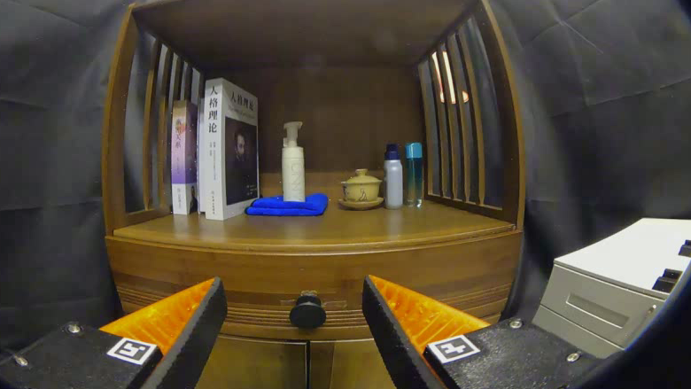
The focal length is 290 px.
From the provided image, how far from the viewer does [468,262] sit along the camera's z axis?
0.327 metres

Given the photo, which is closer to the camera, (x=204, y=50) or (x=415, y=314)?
(x=415, y=314)

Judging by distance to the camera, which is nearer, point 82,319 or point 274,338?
point 274,338

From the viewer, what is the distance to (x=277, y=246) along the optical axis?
31.4 cm

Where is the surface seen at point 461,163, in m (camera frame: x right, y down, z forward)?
(0.209, -0.056, 0.487)

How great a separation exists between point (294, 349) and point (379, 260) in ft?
0.569

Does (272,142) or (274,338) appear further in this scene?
(272,142)

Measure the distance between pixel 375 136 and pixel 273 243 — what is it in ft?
1.406

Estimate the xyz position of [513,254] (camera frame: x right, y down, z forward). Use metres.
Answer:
(0.225, 0.097, 0.332)

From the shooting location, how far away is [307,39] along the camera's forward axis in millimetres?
473

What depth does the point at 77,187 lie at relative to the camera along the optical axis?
643 millimetres

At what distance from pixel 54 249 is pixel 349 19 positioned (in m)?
1.067

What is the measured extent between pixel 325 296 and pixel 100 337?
0.891ft

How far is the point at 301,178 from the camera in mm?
553

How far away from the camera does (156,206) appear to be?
414mm

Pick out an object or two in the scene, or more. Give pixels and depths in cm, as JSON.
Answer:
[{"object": "wooden cabinet", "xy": [312, 210], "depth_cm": 50.0}, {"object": "shut drawer", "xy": [251, 285], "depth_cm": 30.6}]

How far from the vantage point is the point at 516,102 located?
12.35 inches

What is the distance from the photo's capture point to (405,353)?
88 mm
